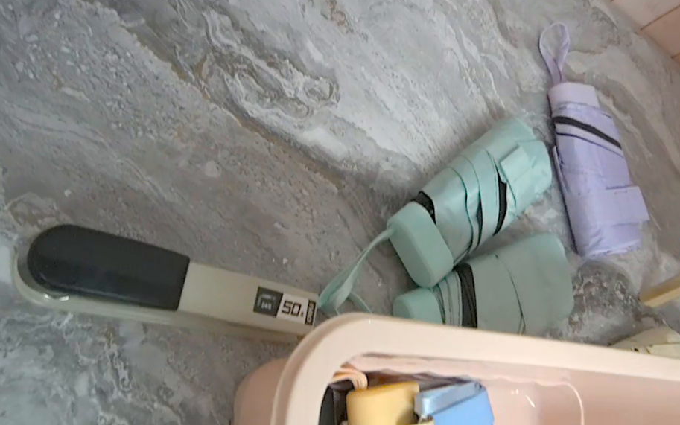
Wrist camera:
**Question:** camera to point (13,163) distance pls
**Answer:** That's 10.9 inches.

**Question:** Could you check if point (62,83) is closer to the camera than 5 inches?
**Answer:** no

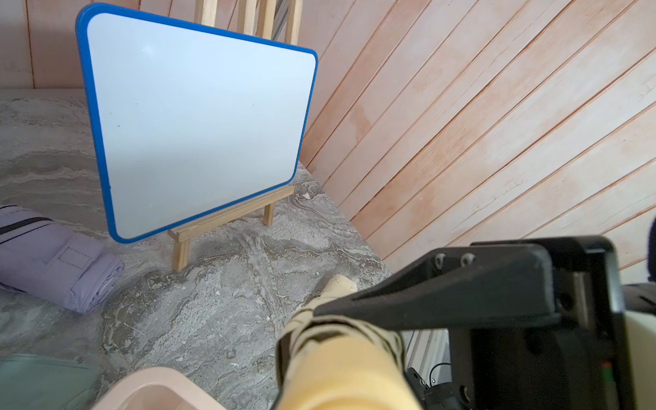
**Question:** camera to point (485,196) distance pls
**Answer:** That's 23.7 inches.

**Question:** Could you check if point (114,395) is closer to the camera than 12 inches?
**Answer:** yes

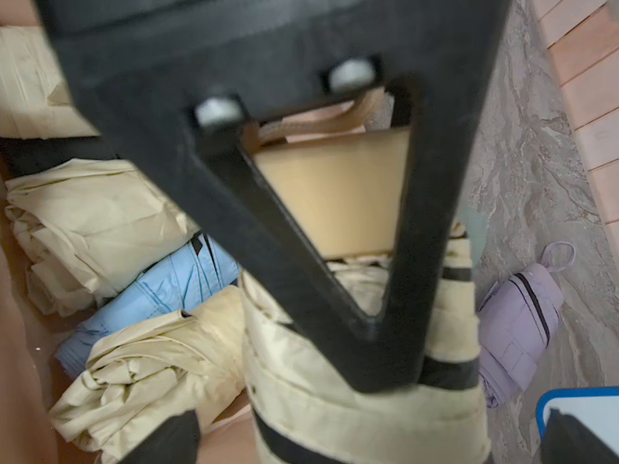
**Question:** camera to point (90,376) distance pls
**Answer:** That's 8.6 inches.

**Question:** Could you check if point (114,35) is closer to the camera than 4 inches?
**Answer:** yes

